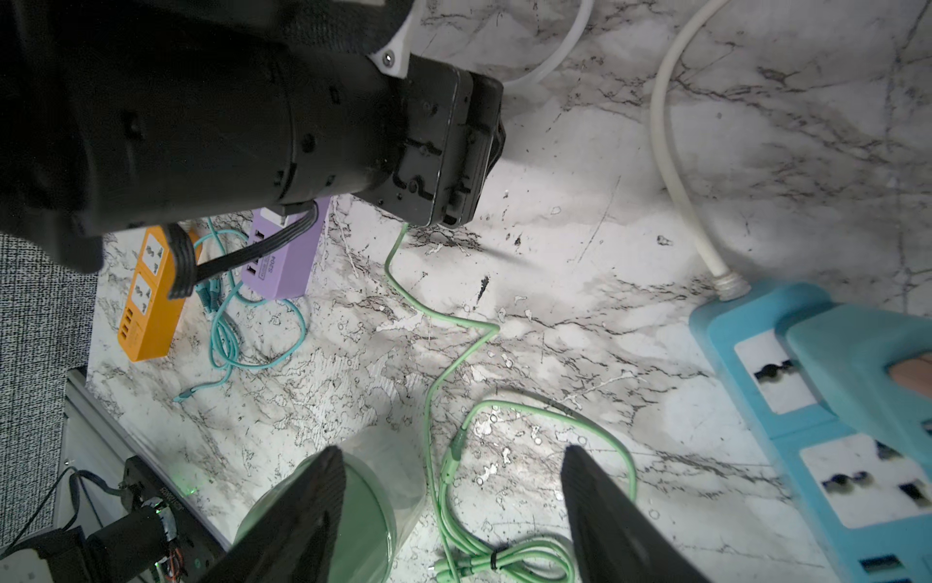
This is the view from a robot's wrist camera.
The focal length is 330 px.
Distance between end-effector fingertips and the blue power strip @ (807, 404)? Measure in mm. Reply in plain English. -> Measured from the fingertips, the blue power strip @ (807, 404) is 167 mm away.
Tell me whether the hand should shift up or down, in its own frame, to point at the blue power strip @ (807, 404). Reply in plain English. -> For pointing at the blue power strip @ (807, 404), the required vertical shift in the gripper's frame is down.
